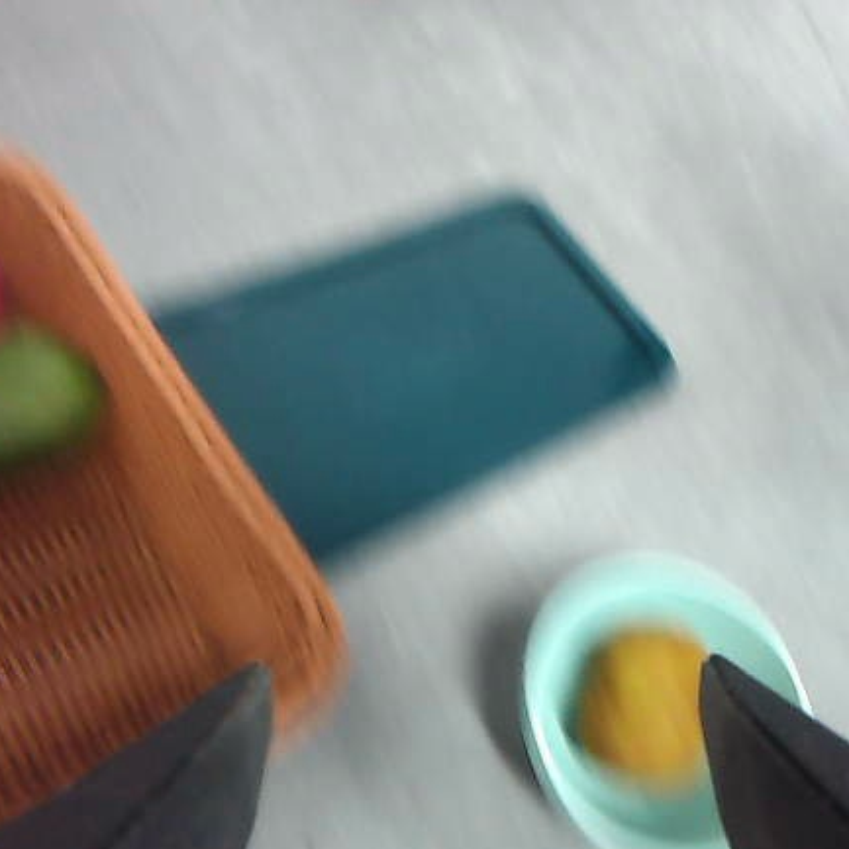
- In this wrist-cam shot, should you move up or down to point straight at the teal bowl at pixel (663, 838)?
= down
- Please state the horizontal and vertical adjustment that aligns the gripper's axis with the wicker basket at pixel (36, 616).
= left: 6.8 inches, down: 3.9 inches
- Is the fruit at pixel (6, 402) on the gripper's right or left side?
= left
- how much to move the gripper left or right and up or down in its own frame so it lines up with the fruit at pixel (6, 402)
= left: 7.0 inches, down: 0.8 inches
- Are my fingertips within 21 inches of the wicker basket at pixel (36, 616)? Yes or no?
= yes
